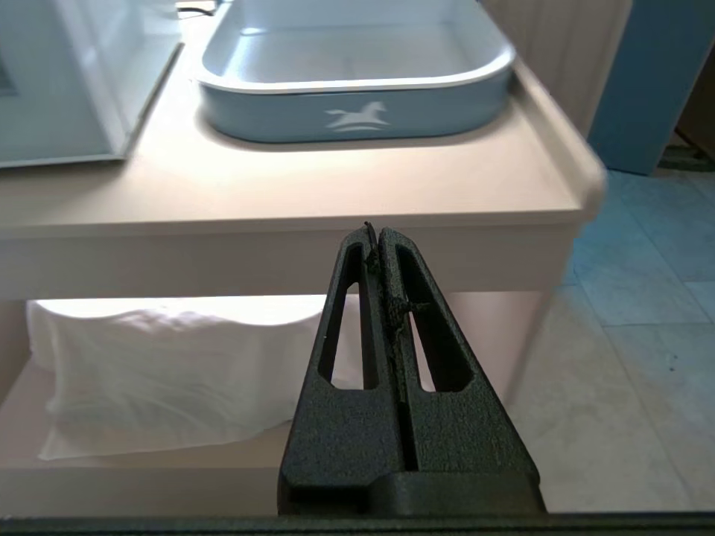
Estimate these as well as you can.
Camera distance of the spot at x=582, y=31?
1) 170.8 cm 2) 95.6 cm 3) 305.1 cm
2

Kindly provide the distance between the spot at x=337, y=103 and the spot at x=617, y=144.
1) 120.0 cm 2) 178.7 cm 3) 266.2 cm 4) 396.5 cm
2

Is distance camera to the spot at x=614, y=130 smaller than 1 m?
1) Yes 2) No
2

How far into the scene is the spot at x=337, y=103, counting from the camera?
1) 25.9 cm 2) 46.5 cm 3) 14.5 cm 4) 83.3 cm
2

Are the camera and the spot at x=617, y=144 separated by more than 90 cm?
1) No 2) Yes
2

